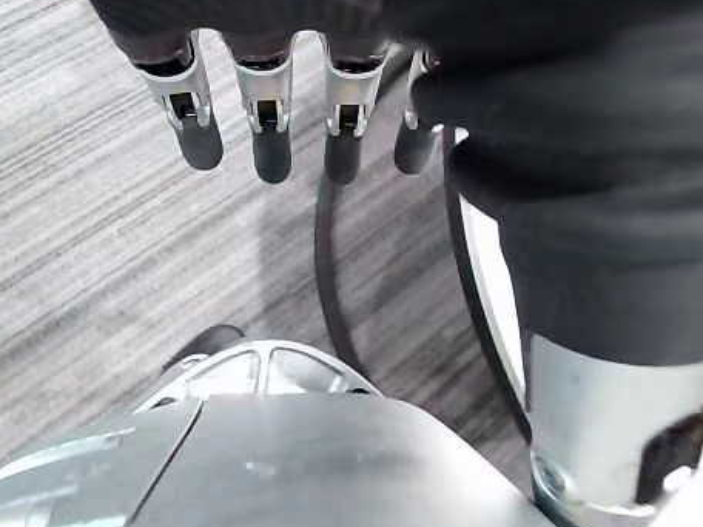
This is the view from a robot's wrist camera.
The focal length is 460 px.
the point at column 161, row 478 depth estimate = 11.8 centimeters
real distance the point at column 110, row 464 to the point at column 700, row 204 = 14.2 centimeters
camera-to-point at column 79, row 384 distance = 49.1 centimeters
